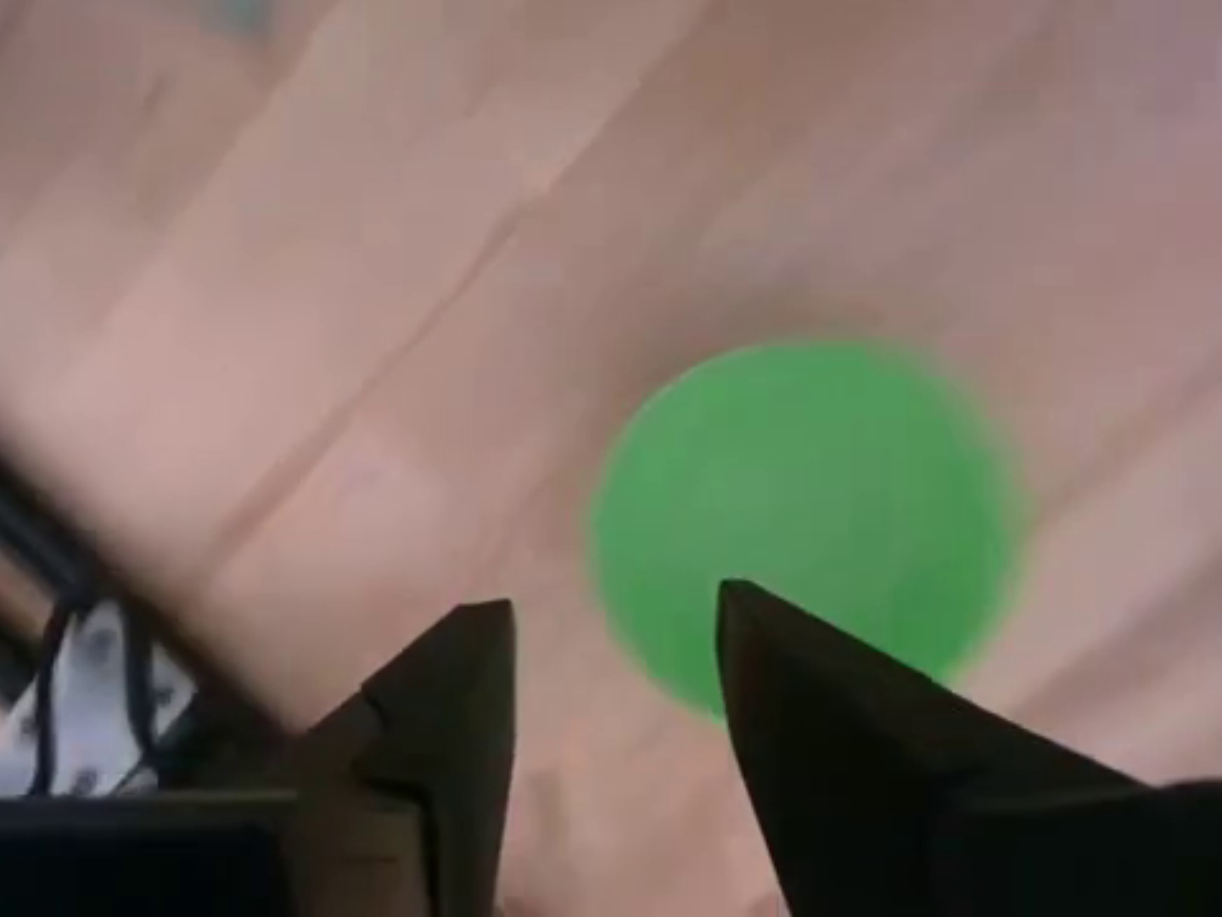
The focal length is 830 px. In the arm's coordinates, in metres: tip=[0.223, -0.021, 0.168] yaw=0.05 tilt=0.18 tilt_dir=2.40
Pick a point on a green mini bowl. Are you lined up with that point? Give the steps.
Green mini bowl: pixel (805, 472)
Going straight down, the gripper lands at: (631, 409)
Offset right in the picture ≈ 0.060 m
Offset up in the picture ≈ -0.020 m
Picture right, in the arm's axes = (cos(yaw), sin(yaw)) = (cos(0.05), sin(0.05)) = (0.999, 0.050)
Picture up, in the arm's axes = (-sin(yaw), cos(yaw)) = (-0.050, 0.999)
Move = offset right * picture right + offset up * picture up = 0.060 * (0.999, 0.050) + (-0.020) * (-0.050, 0.999) = (0.061, -0.017) m
Target = tip + move = (0.223, -0.021) + (0.061, -0.017) = (0.284, -0.038) m
Length of the move = sqrt(0.061^2 + (-0.017)^2) = 0.063 m
Lined up (within 0.02 m)? 0.063 >= 0.02, so no
